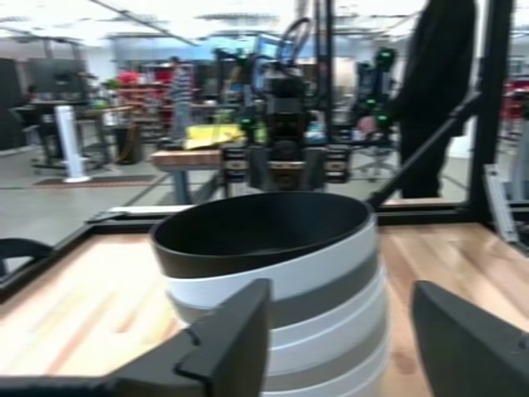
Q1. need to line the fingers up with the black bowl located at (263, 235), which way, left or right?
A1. left

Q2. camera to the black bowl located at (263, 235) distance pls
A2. 14.4 inches

